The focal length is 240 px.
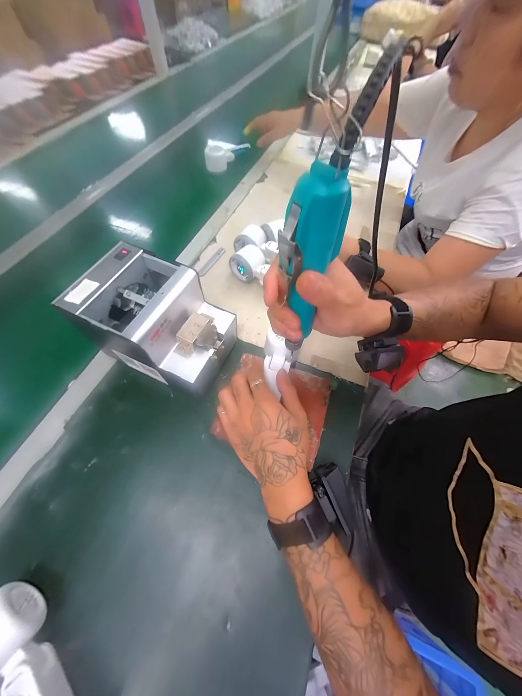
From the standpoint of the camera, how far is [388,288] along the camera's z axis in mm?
444

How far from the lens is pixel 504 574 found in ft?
0.633

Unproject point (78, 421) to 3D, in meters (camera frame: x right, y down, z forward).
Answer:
(-0.261, 0.105, 0.338)

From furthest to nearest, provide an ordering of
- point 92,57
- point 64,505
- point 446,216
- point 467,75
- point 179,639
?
point 92,57 > point 446,216 > point 467,75 > point 64,505 > point 179,639

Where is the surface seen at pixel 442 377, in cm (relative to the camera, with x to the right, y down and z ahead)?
(87.4, 14.2, 113.5)

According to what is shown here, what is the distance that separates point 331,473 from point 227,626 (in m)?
0.197

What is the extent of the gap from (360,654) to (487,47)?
0.737 metres

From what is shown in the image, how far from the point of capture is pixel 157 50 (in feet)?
3.124

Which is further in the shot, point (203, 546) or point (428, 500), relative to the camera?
point (428, 500)

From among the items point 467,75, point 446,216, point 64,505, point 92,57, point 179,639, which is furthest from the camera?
point 92,57

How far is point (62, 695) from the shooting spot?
0.217 meters

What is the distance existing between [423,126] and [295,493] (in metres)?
0.834

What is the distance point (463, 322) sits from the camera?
319mm

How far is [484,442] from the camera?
24.2 centimetres

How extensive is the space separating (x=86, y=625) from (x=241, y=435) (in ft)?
0.834

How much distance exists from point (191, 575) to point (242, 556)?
0.195 feet

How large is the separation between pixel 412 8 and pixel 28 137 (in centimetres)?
231.6

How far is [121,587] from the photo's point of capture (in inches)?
10.47

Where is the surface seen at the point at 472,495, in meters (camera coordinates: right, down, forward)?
(0.216, 0.151, 0.242)

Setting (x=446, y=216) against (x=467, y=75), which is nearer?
(x=467, y=75)

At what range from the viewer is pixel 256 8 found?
5.018ft

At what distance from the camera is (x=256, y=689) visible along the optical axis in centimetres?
24.6
